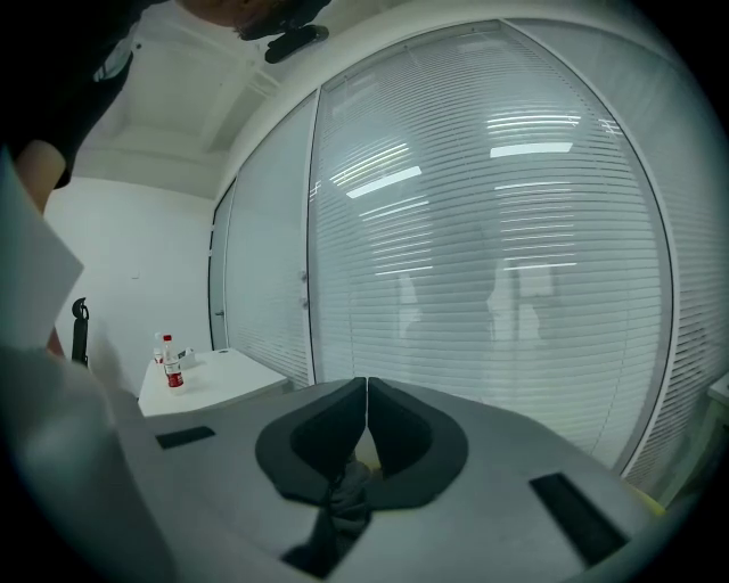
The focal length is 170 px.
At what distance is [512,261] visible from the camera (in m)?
0.294

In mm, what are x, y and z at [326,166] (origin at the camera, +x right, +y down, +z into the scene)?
(-157, -491, 582)

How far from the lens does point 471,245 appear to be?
1.118 feet

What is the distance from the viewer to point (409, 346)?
0.417 metres

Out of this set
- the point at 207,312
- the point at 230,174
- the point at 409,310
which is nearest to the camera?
the point at 409,310

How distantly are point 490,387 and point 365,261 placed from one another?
1.488 ft

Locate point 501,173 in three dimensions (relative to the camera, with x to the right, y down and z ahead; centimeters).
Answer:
(31.4, -27.3, 28.9)

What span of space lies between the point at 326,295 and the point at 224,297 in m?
1.156

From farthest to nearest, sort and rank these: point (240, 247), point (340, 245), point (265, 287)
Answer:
point (240, 247) > point (265, 287) > point (340, 245)

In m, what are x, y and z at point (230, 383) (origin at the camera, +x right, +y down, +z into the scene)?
(-0.579, 0.394, 0.570)

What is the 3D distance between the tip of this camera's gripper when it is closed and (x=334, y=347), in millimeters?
471

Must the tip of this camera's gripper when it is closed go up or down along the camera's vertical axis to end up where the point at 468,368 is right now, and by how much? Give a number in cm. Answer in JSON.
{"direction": "down", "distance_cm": 12.3}

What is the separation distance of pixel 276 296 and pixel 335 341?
0.370m

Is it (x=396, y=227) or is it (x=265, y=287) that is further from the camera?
(x=265, y=287)

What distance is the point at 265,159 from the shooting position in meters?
0.884

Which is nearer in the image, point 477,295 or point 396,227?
point 477,295

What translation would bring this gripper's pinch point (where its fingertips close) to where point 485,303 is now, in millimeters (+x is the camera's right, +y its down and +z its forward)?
(264, -27, 219)

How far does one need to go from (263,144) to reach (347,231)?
49.86 inches

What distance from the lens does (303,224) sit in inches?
23.90

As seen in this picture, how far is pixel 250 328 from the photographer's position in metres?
0.878

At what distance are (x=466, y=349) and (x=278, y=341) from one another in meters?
0.724

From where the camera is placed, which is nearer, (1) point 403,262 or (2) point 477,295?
(2) point 477,295

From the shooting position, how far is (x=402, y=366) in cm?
42.4

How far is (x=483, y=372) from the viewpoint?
0.320 m

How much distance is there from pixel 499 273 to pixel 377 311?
1.015 ft

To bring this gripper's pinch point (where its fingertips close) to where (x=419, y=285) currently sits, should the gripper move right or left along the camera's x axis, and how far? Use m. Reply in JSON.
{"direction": "right", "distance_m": 0.137}

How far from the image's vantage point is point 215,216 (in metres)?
1.633
